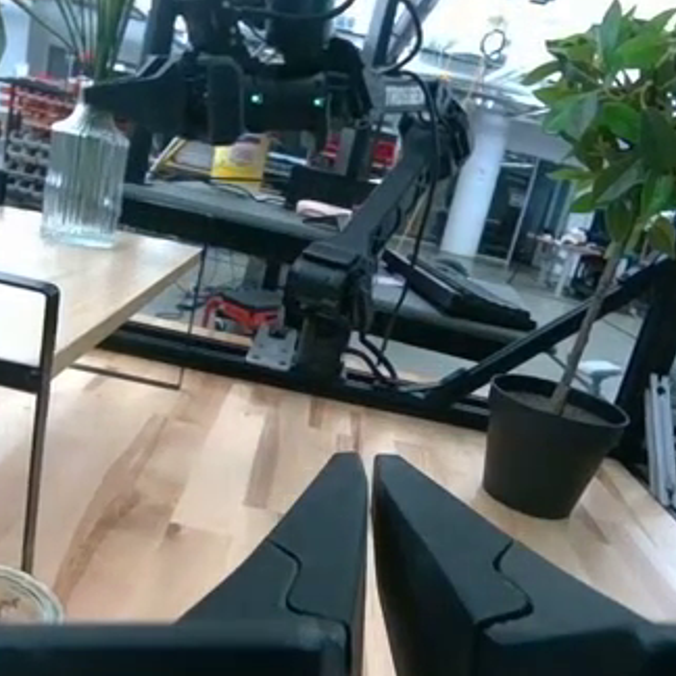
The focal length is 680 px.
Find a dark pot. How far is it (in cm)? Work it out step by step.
Location: (549, 449)
Edges: (489, 430), (597, 468)
Span in the image = sqrt((597 - 489)^2 + (468 - 430)^2) = 114 px
Physical span: about 10.4 cm
Distance = focal length * physical span / span in the image = 680 * 10.4 / 114 = 62.0 cm
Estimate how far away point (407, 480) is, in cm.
9.3
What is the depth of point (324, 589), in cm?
6.3
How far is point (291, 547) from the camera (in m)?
0.072
